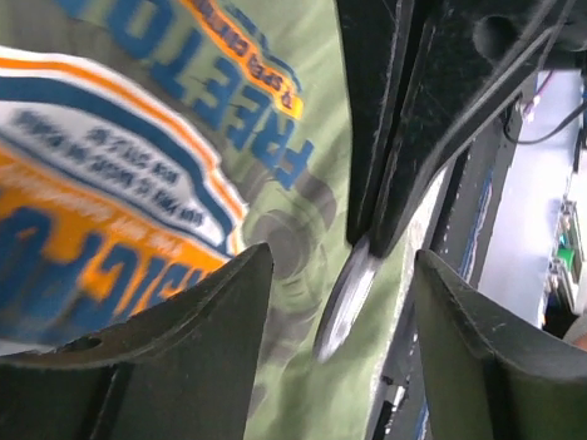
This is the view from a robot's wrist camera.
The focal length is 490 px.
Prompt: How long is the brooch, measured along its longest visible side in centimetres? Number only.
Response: 3.3

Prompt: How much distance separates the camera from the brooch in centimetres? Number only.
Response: 13.4

